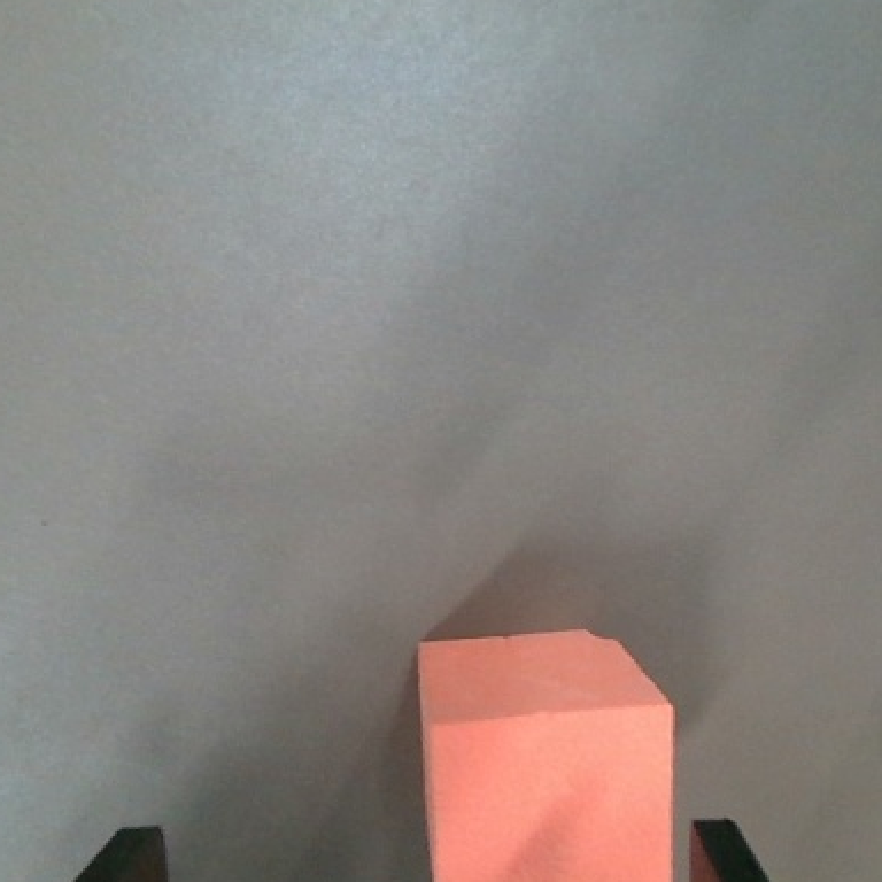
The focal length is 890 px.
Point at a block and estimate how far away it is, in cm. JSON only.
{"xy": [547, 731], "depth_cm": 21.6}
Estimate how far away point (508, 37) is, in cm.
23.7
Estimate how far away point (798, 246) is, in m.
0.26
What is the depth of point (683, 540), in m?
0.27
